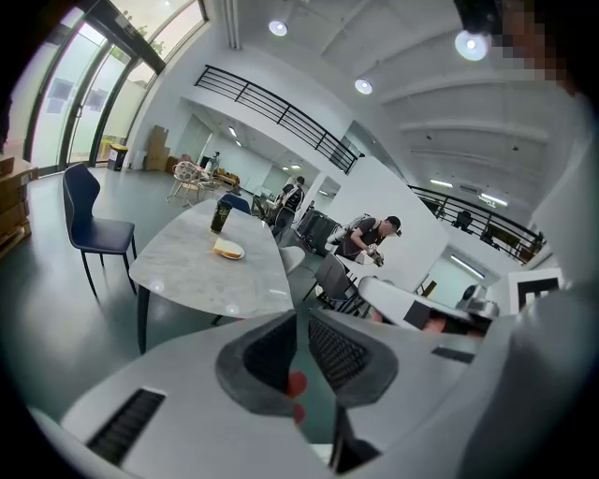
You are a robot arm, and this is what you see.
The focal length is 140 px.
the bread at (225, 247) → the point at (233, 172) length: 6.90 m
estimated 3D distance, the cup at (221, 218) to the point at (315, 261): 2.94 m
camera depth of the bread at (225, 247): 0.67 m
